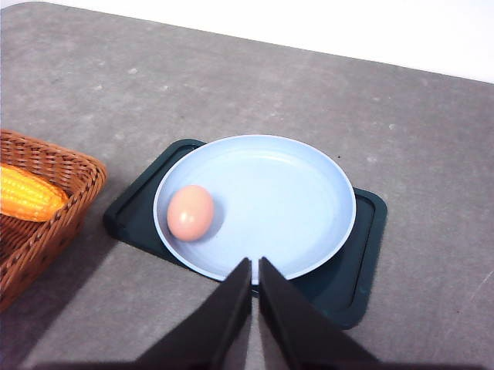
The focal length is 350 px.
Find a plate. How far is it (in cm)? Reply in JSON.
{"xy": [285, 207], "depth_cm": 36.9}
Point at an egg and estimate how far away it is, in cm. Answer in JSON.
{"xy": [191, 207], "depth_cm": 32.2}
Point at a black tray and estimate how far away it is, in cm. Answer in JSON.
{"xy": [336, 287], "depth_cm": 31.2}
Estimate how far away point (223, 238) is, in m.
0.342
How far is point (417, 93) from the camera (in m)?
0.567
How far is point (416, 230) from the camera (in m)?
0.367
